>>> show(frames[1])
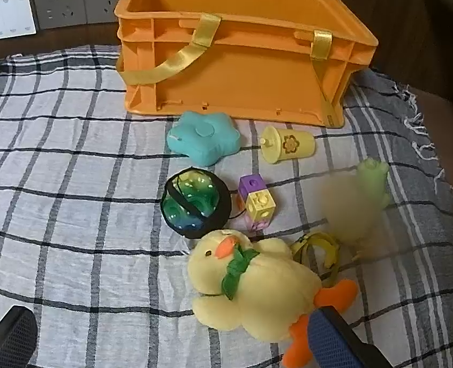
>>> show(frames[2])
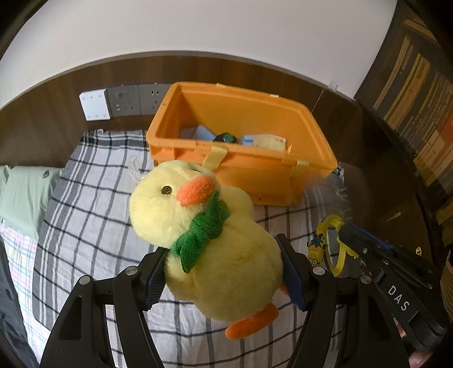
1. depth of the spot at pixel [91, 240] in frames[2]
24.1 centimetres
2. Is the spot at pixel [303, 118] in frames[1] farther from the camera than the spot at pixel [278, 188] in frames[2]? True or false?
True
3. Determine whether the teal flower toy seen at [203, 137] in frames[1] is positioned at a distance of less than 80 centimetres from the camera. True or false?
True
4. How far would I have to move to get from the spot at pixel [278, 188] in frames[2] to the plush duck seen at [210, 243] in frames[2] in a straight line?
24.4 centimetres
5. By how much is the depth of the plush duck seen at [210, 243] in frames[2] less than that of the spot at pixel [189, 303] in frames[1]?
17.6 centimetres
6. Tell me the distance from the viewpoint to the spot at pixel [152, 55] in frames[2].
25.0 centimetres
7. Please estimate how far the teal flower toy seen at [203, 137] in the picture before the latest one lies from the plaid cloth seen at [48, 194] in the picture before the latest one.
18.0 centimetres
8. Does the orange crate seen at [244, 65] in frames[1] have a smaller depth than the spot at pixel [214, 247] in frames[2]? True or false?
False
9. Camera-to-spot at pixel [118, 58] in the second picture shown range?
24.0 centimetres
